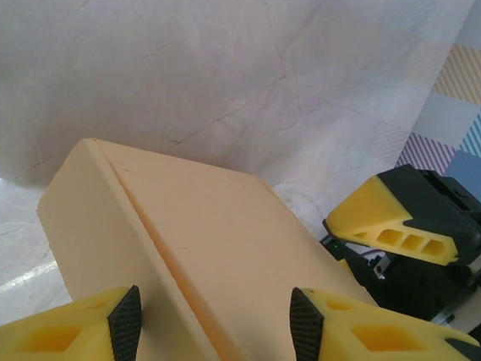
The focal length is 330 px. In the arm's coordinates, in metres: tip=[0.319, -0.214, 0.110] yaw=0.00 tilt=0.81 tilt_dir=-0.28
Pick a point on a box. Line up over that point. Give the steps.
Box: pixel (201, 237)
Going straight down, the gripper lands at: (180, 273)
Gap right in the picture ≈ 0.021 m
Gap up in the picture ≈ -0.011 m (measured parallel to the ground, though from here the point appears above the landing spot)
Picture right, in the arm's axes = (cos(yaw), sin(yaw)) = (cos(0.00), sin(0.00)) = (1.000, 0.000)
Picture up, in the arm's axes = (-sin(yaw), cos(yaw)) = (0.000, 1.000)
Move = gap right * picture right + gap up * picture up = 0.021 * (1.000, 0.000) + (-0.011) * (0.000, 1.000) = (0.021, -0.011) m
Target = tip + move = (0.319, -0.214) + (0.021, -0.011) = (0.340, -0.225) m
Length of the move = sqrt(0.021^2 + (-0.011)^2) = 0.024 m
Lined up before moving (within 0.02 m)? 0.024 >= 0.02, so no
